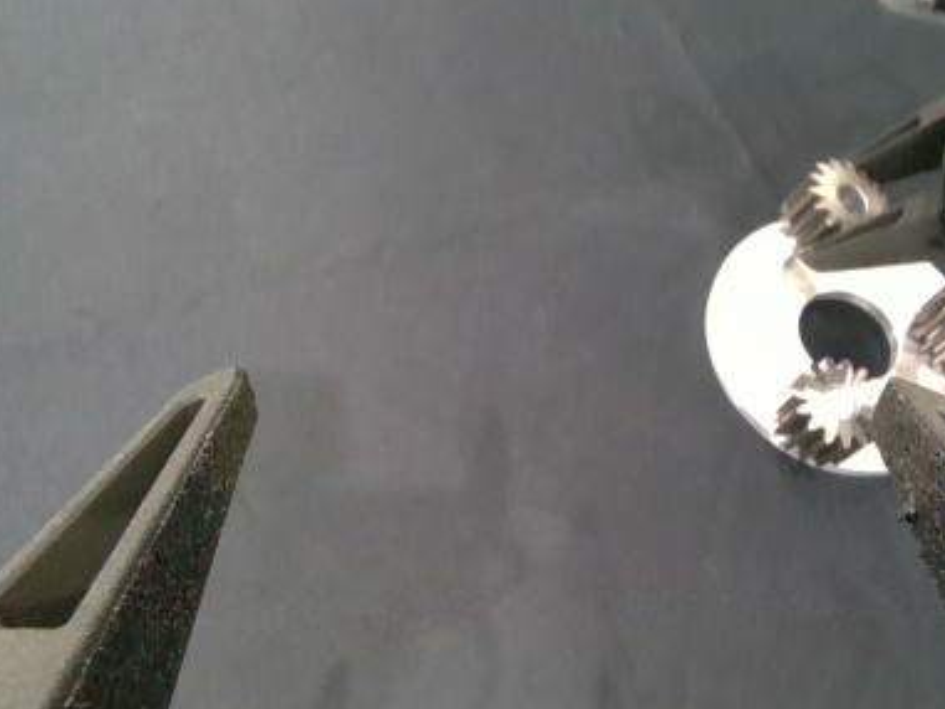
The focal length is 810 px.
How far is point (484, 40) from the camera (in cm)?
44.3
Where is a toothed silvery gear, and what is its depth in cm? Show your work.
Pixel: (837, 199)
Edges: (816, 168), (842, 230)
Size in the image = √((842 − 816)² + (230 − 168)²) = 67 px
Real size ≈ 3.0 cm
Distance from the camera = focal length × real size / size in the image = 810 × 3.0 / 67 = 36.3 cm
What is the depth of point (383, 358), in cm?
36.0
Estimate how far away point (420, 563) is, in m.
0.327
